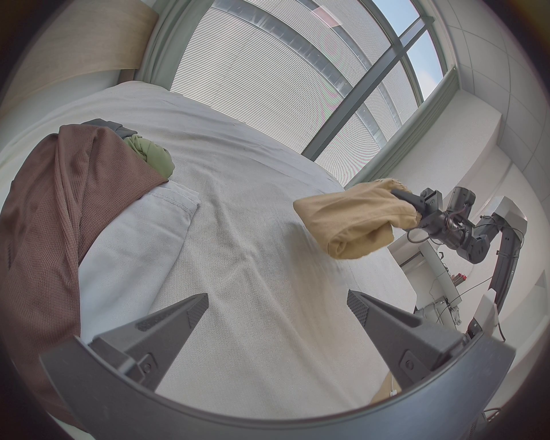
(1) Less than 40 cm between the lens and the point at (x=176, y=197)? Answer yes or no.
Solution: yes
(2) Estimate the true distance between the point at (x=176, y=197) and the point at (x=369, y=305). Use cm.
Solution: 26.0 cm
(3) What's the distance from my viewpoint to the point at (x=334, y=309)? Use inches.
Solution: 10.9 in
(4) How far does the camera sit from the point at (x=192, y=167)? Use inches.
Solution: 12.2 in
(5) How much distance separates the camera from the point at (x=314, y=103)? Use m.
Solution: 1.093 m
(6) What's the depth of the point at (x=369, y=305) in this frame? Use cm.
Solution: 6.8 cm
